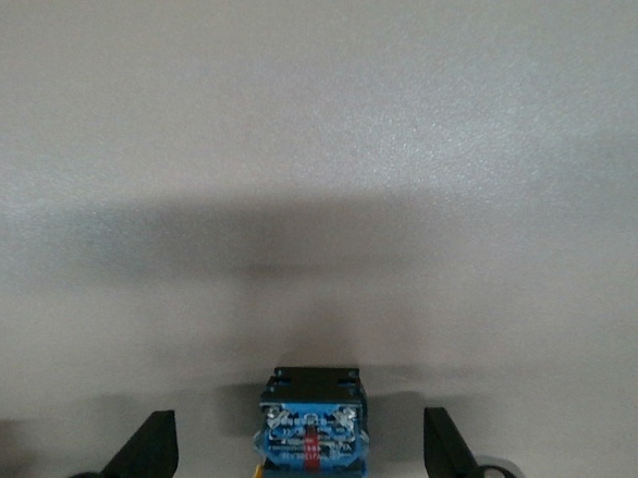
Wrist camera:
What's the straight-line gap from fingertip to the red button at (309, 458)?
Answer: roughly 35 millimeters
